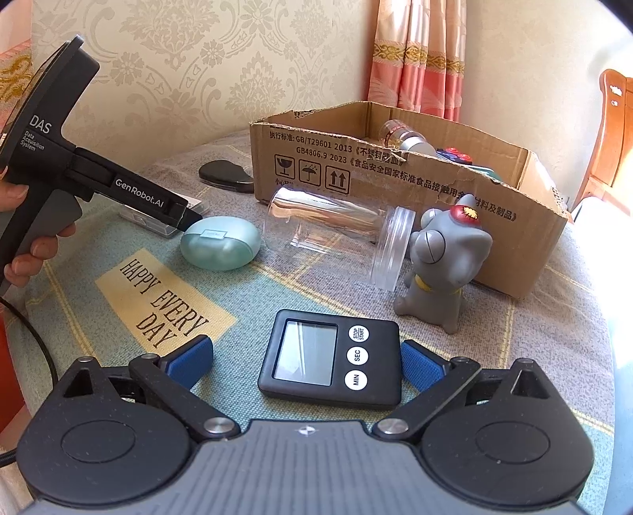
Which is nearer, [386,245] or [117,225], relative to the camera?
[386,245]

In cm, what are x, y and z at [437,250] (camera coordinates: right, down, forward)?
(6.6, -1.1, 13.8)

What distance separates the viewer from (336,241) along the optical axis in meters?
0.19

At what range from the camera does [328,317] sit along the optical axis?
16.3cm

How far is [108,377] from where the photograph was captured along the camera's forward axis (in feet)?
0.25

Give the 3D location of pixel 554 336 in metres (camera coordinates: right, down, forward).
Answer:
(0.187, 0.048, 0.158)

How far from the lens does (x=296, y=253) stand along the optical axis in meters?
0.22

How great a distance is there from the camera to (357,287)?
196 millimetres

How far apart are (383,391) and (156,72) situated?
44.0cm

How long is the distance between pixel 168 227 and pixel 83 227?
12.0cm

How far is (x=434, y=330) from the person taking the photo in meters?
0.17

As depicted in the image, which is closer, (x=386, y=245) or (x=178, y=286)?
(x=386, y=245)

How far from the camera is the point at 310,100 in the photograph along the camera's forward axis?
0.62 m

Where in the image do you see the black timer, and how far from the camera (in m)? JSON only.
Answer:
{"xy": [330, 363], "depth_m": 0.142}

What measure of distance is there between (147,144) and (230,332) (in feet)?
1.09

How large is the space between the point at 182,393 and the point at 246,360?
8.6 cm

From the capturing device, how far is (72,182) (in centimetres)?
13.9

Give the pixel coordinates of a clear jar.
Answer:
(336, 234)

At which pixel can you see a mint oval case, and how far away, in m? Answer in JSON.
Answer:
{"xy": [220, 244], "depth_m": 0.194}

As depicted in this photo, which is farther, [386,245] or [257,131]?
[257,131]
